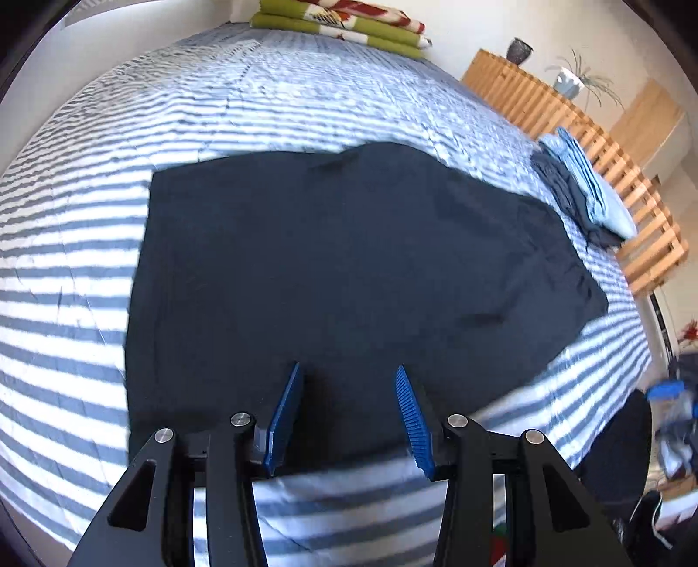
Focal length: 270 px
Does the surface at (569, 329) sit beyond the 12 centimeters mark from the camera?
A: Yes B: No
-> A
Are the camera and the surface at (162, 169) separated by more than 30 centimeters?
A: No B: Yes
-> A
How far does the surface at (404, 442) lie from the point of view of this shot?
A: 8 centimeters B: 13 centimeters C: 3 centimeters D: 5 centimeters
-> B
